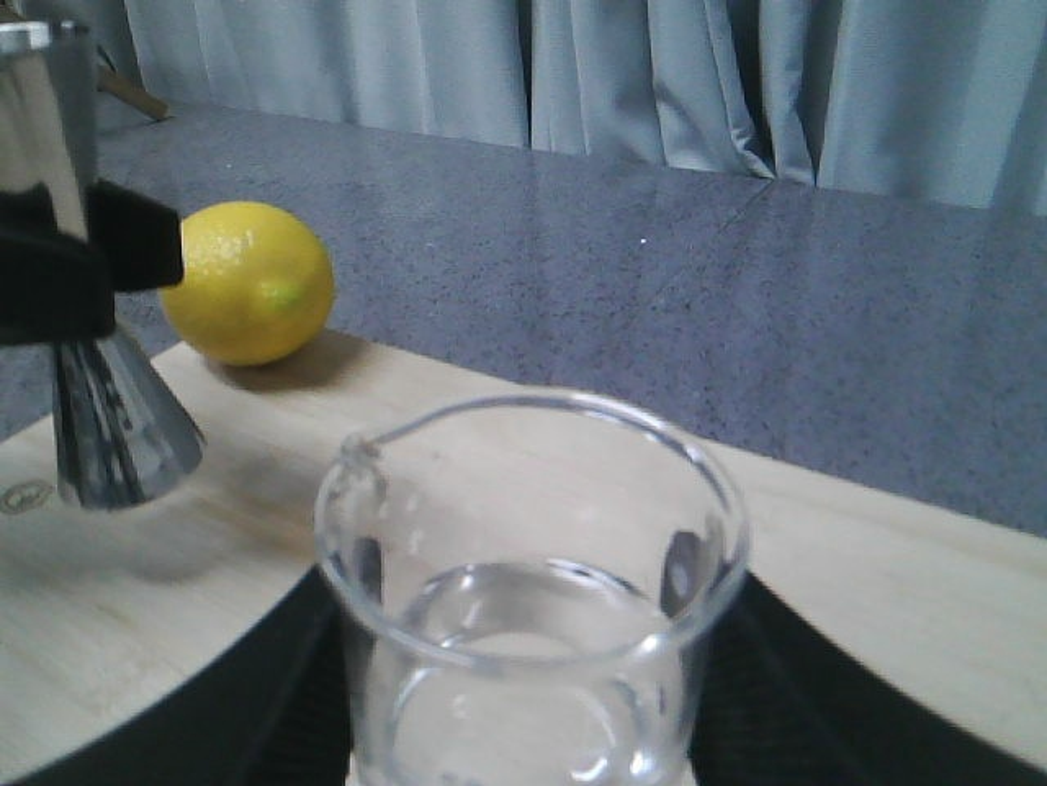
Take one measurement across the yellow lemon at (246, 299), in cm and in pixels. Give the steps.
Actual size ≈ 6.4 cm
Edges: (228, 362), (273, 206)
Size in the image = √((273 - 228)² + (362 - 206)²) = 162 px
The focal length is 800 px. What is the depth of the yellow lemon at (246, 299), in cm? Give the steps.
Distance from the camera = focal length · actual size / size in the image = 800 · 6.4 / 162 = 31.6 cm
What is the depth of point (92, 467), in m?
0.22
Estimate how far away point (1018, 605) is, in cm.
21.5
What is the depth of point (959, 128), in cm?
50.5
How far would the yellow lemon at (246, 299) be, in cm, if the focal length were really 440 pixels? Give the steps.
Distance from the camera = focal length · actual size / size in the image = 440 · 6.4 / 162 = 17.4 cm
